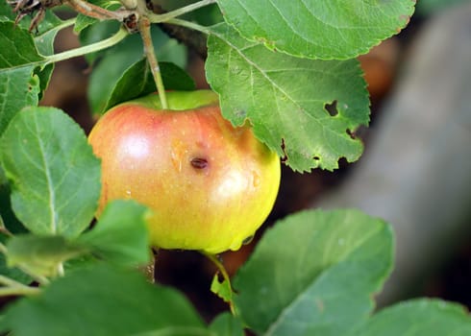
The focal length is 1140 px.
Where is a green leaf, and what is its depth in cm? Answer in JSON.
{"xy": [288, 100], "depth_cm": 40.8}
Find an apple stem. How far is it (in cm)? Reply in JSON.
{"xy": [153, 60], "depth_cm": 41.7}
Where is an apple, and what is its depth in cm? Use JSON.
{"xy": [186, 171], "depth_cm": 39.8}
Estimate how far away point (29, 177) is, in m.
0.350
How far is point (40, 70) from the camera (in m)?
0.414
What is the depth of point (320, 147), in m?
0.411
